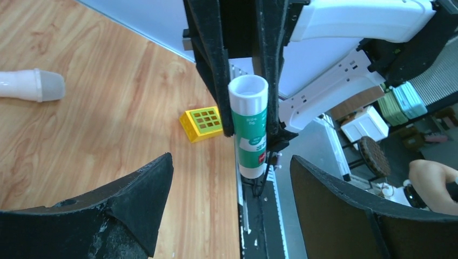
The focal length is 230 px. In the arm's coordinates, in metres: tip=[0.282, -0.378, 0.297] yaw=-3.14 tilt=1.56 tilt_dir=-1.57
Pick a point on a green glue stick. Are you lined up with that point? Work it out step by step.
Green glue stick: pixel (248, 86)
Going straight down, the gripper lands at: (231, 159)
Offset right in the image: about -0.021 m, ignoring height (the point only appears right of the landing spot because of the viewpoint)
Offset up in the image: about 0.013 m
Image right, in the arm's axes = (cos(yaw), sin(yaw)) = (cos(-3.14), sin(-3.14)) = (-1.000, -0.002)
Image up, in the arm's axes = (-sin(yaw), cos(yaw)) = (0.002, -1.000)
Move = offset right * image right + offset up * image up = -0.021 * (-1.000, -0.002) + 0.013 * (0.002, -1.000) = (0.021, -0.013) m
New position = tip + move = (0.282, -0.378) + (0.021, -0.013) = (0.303, -0.391) m
Distance to move = sqrt(0.021^2 + (-0.013)^2) = 0.025 m
Lined up (within 0.02 m)? 0.025 >= 0.02, so no
